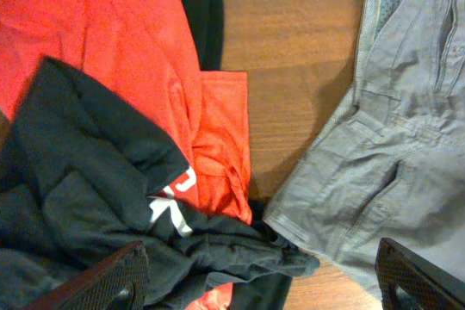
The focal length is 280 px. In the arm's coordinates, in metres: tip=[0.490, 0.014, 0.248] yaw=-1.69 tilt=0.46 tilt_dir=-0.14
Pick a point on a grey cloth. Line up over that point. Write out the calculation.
Grey cloth: at (415, 173)
Where the gripper would land: (260, 182)
Gap right in the picture ≈ 0.198 m
Gap up in the picture ≈ 0.013 m
Picture right, in the arm's axes = (cos(yaw), sin(yaw)) = (cos(-1.69), sin(-1.69)) = (-0.119, -0.993)
Picture up, in the arm's axes = (-sin(yaw), cos(yaw)) = (0.993, -0.119)
Move = gap right · picture right + gap up · picture up = 0.198 · (-0.119, -0.993) + 0.013 · (0.993, -0.119) = (-0.011, -0.198) m
Target = tip + move = (0.490, 0.014) + (-0.011, -0.198) = (0.479, -0.184) m
Length of the move = √((-0.011)² + (-0.198)²) = 0.198 m
Lined up to begin with (within 0.02 m)? 0.198 ≥ 0.02, so no
